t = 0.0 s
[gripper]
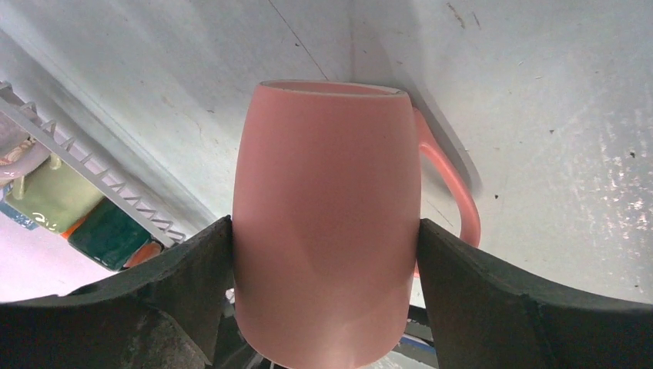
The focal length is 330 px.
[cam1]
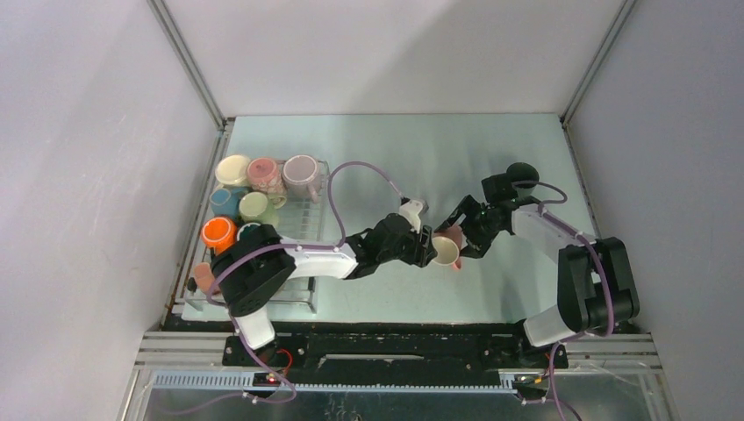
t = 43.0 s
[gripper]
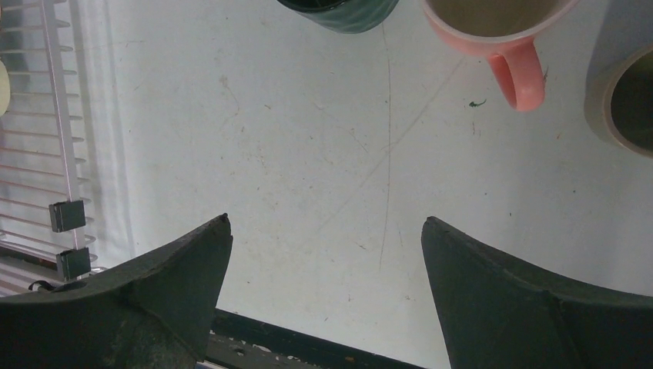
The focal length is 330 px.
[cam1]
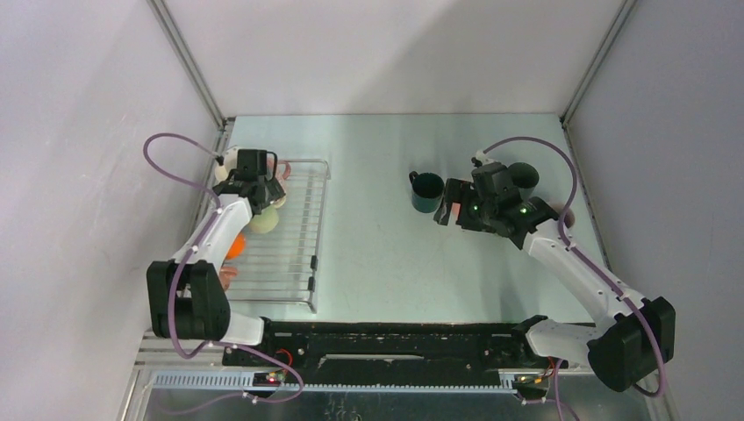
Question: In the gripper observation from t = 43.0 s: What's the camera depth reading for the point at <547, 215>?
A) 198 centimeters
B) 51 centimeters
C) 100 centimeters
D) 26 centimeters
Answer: D

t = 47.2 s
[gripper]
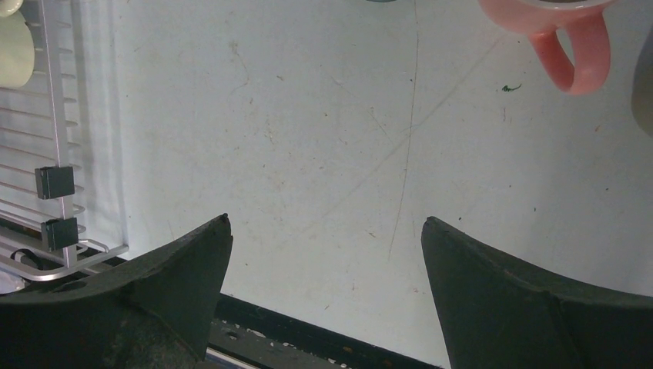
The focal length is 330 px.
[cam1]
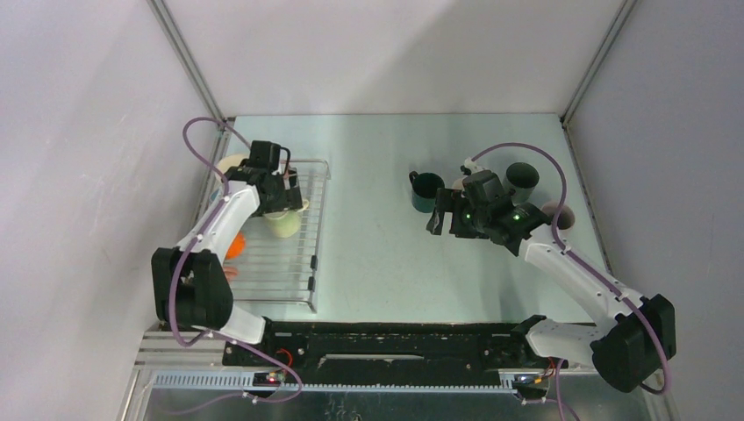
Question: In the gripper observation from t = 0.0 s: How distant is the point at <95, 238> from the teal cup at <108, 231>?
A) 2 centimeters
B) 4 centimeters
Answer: A

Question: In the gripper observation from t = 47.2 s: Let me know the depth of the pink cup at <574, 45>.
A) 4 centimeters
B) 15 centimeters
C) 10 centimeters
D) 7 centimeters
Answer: B

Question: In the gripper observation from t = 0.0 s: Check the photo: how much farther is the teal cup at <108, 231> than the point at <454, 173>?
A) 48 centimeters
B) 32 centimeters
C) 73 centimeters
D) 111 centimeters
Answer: B

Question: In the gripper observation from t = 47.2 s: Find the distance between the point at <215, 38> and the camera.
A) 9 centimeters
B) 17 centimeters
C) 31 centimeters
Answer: C

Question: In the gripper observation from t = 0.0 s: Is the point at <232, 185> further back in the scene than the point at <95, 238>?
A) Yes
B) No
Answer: B

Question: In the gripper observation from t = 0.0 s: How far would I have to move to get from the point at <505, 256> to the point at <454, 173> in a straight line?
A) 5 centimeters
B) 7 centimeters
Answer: B

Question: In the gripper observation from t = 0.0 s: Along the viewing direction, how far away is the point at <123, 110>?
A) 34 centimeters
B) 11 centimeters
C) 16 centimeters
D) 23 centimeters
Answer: A

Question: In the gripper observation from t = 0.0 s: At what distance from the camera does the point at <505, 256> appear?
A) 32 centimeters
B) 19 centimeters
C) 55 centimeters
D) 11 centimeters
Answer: B

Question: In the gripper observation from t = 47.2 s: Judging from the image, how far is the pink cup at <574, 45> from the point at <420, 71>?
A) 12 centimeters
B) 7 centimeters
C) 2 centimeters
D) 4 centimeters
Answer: A

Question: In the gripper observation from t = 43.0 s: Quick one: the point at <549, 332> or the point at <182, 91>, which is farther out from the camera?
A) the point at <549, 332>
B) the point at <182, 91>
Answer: B

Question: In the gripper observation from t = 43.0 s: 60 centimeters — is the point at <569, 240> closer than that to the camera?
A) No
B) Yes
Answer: B

